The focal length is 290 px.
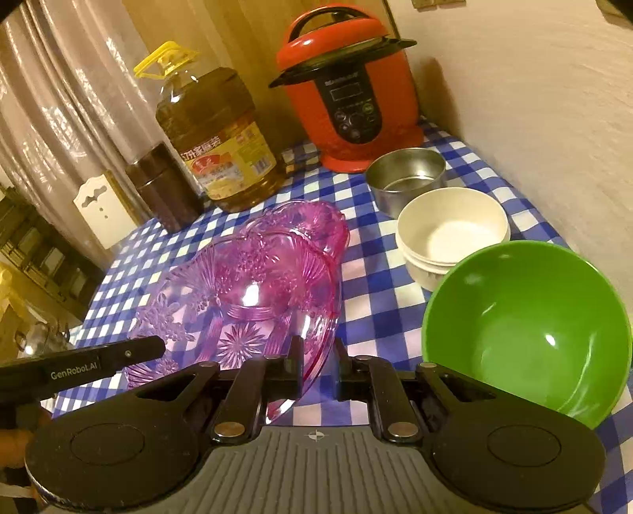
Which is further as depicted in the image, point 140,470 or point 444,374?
point 444,374

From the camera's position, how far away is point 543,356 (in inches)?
7.05

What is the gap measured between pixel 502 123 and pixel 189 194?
2.032 feet

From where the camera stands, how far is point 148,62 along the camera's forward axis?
13.13 inches

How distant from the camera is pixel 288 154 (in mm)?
638

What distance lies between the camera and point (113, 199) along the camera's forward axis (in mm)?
1247

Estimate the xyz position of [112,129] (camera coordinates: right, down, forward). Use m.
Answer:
(-1.151, -0.812, 1.233)

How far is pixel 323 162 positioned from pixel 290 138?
0.154 metres

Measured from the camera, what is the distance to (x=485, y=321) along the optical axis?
0.209 metres

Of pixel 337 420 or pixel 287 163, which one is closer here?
pixel 337 420

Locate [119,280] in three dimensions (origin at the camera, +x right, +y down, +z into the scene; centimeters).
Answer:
(-46.4, 1.9, 58.5)

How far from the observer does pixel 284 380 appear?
89 mm

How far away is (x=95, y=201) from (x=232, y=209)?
1.280 m

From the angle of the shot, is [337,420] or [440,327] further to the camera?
[337,420]

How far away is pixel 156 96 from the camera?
3.884 feet

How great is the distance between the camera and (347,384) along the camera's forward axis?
8.9 cm

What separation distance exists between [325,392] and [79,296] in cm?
249.1

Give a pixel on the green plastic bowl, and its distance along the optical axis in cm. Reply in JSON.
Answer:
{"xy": [529, 320], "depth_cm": 19.5}
